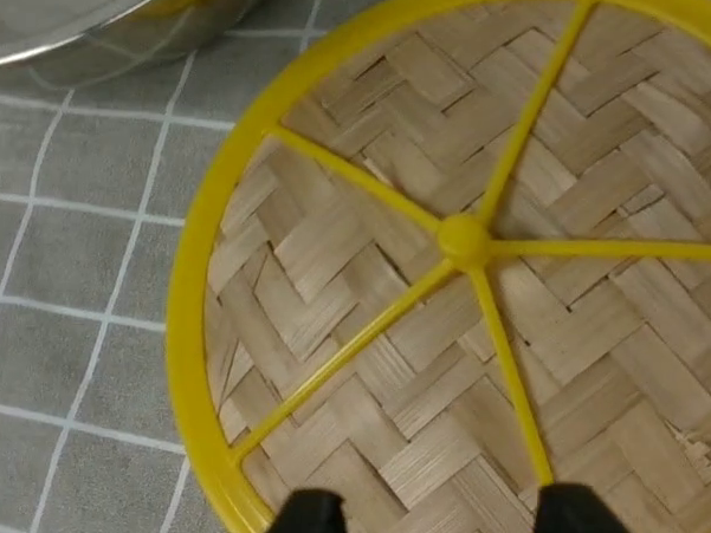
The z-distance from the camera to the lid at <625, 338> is 29.9 cm.
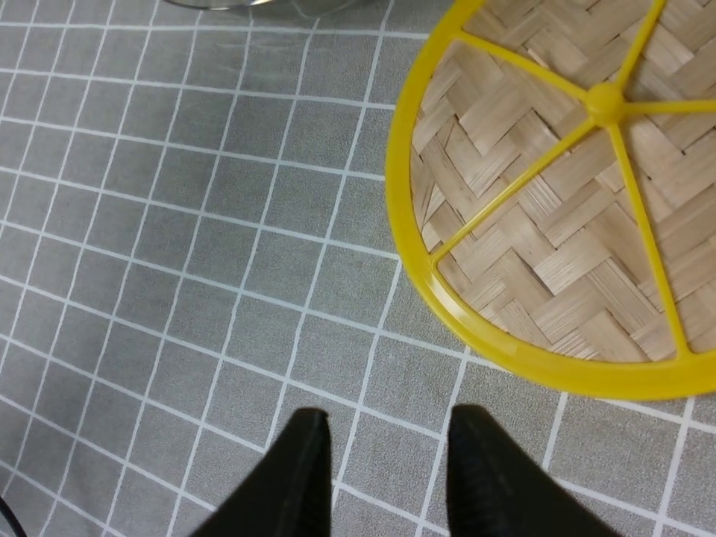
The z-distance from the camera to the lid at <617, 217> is 27.5 cm.
